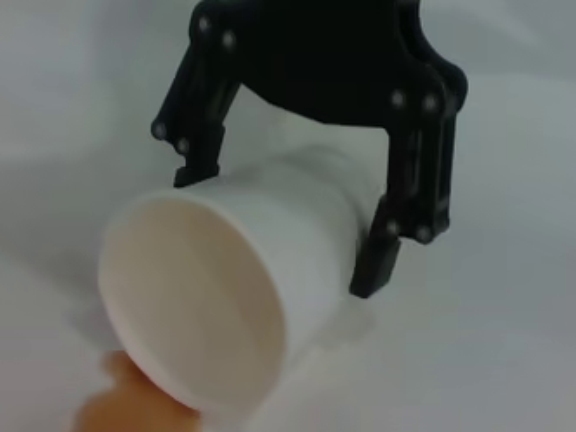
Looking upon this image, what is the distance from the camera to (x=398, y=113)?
309 mm

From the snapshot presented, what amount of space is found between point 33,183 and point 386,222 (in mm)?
151

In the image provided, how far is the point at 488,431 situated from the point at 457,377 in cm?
2.2

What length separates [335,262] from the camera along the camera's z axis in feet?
1.071

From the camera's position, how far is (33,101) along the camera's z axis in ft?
1.466

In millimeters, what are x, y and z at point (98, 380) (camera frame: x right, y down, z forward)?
(-60, 52, 338)

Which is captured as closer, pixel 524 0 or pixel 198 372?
pixel 198 372

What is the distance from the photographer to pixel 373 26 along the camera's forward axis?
0.303 metres

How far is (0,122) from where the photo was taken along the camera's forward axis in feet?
1.420

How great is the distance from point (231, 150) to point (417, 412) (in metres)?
0.146

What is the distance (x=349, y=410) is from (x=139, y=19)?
0.811 feet

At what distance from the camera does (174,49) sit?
0.495 meters

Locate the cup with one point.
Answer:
(216,294)

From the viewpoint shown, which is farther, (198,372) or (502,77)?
(502,77)

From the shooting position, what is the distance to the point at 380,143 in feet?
1.518

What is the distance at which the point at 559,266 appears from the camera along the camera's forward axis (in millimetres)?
416

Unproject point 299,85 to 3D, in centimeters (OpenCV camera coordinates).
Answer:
(0.3, -4.0, 31.8)

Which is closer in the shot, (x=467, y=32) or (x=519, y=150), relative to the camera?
(x=519, y=150)
